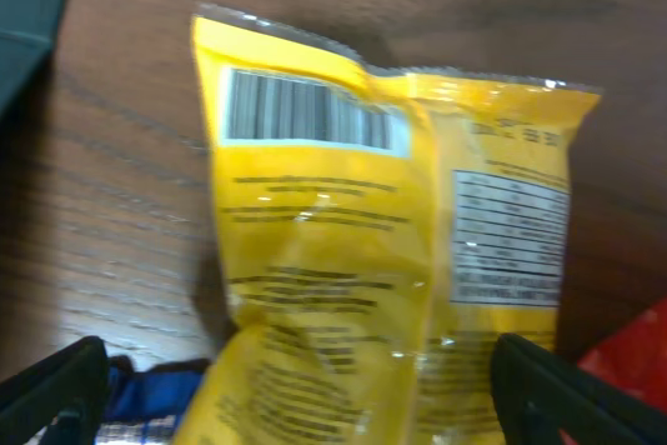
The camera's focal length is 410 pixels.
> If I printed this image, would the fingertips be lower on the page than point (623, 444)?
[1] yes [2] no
2
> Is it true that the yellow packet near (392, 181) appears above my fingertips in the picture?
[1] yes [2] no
1
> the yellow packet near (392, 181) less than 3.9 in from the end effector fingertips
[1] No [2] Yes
2
